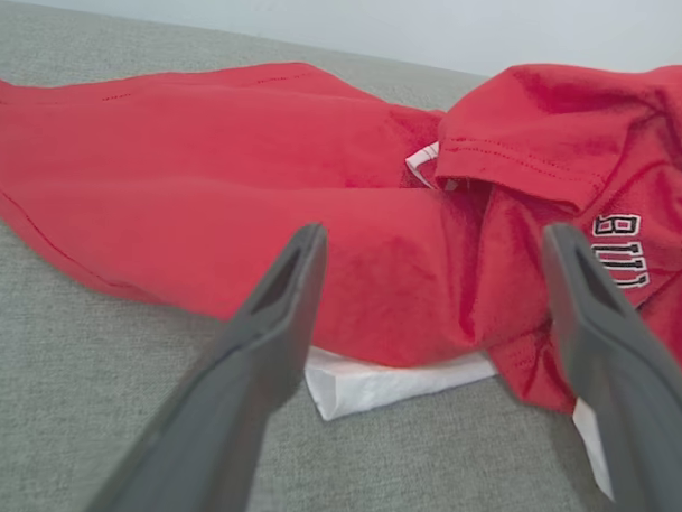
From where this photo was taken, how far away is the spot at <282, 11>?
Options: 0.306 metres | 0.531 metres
0.531 metres
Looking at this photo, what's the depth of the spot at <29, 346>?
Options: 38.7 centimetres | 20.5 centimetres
20.5 centimetres
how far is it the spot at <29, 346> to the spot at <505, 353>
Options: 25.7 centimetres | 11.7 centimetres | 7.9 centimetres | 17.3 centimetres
17.3 centimetres
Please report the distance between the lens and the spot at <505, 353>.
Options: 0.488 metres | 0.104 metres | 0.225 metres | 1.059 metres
0.225 metres
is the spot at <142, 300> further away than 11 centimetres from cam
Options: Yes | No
Yes
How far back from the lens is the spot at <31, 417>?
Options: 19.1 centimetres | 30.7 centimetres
19.1 centimetres
